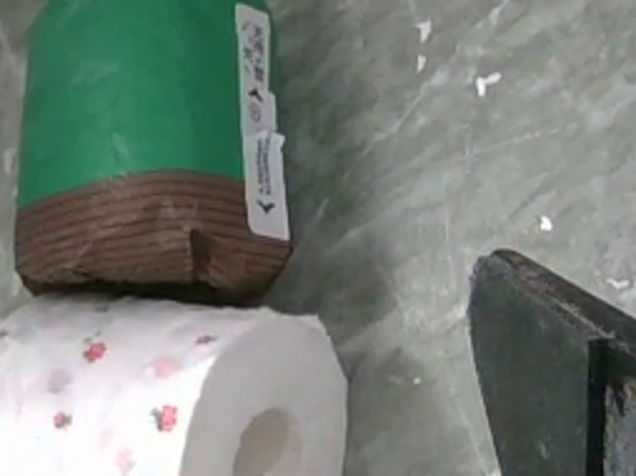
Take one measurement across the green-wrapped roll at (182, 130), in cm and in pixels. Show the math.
Actual span ≈ 11.3 cm
Edge pixels: (22, 122), (282, 136)
Span in pixels = √((282 − 22)² + (136 − 122)²) = 260 px
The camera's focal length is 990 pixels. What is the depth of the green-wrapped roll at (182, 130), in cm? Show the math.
Distance from the camera = focal length × actual span / span in pixels = 990 × 11.3 / 260 = 43.0 cm
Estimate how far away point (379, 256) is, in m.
0.418
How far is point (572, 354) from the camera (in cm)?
10.7
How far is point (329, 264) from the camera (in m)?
0.431
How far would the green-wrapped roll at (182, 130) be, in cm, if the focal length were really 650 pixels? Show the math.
Distance from the camera = focal length × actual span / span in pixels = 650 × 11.3 / 260 = 28.3 cm
